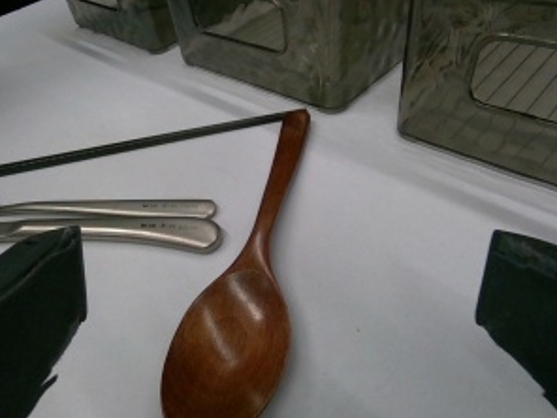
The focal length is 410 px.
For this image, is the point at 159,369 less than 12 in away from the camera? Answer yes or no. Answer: yes
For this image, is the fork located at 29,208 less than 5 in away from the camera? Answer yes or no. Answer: no
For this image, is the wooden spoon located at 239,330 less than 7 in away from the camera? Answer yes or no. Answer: yes
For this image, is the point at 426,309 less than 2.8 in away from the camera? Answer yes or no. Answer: no
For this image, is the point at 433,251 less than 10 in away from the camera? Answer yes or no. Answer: yes
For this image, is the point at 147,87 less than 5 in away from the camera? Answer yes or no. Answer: no
